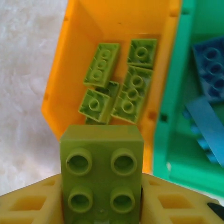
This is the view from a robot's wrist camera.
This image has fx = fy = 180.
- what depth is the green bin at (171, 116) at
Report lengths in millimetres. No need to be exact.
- 145 mm, roughly.
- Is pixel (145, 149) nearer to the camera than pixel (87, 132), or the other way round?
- The nearer one is pixel (87, 132).
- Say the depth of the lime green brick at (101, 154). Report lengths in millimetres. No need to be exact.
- That's 71 mm.
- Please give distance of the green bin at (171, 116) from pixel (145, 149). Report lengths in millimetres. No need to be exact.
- ~37 mm
